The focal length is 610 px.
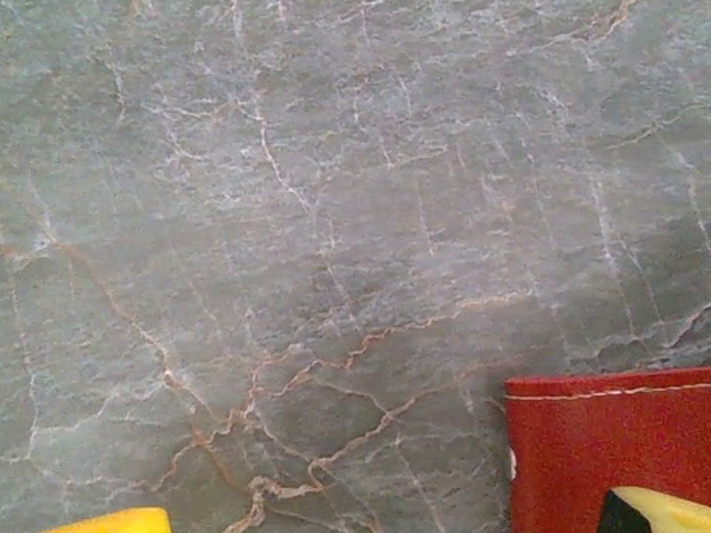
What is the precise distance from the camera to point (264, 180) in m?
0.126

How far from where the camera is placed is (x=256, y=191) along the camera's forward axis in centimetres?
12.6

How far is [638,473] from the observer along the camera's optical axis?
0.383 ft

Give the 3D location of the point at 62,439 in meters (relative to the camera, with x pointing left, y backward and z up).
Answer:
(0.058, -0.121, -0.035)

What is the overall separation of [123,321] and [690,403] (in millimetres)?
115

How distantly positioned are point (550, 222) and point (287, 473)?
0.246 ft

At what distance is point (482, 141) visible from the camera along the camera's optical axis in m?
0.128

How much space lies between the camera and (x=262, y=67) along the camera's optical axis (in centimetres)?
12.8

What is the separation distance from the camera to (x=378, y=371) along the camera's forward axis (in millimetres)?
124

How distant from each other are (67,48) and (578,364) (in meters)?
0.124

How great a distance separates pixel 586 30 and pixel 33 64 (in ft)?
0.378

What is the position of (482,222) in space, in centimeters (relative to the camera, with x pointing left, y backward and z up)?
(-2.7, -12.7, 0.9)

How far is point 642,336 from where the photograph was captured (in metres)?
0.126

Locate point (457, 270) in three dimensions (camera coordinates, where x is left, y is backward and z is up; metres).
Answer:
(-0.021, -0.126, -0.001)

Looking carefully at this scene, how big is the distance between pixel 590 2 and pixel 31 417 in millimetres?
144

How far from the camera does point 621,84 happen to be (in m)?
0.130

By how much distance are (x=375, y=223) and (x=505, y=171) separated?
1.16 inches

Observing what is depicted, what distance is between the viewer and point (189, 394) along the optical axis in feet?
0.402
